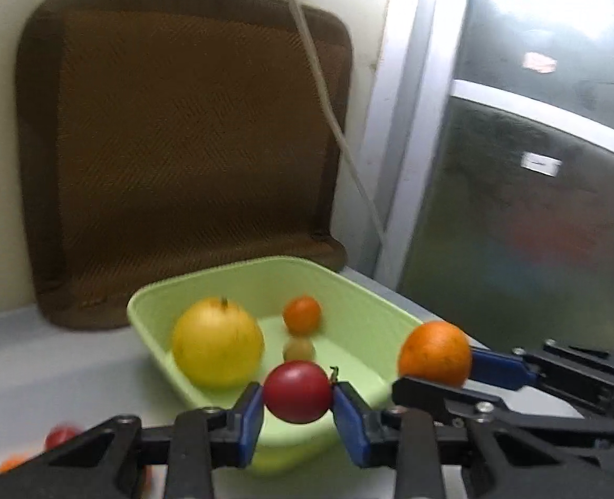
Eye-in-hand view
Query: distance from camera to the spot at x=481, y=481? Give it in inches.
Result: 3 in
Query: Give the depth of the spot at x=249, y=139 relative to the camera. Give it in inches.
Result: 15 in
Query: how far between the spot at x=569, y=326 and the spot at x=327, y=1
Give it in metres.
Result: 0.46 m
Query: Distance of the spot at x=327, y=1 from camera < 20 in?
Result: yes
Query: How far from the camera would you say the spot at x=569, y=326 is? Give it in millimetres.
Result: 366 mm
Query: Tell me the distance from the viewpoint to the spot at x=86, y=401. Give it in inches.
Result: 9 in
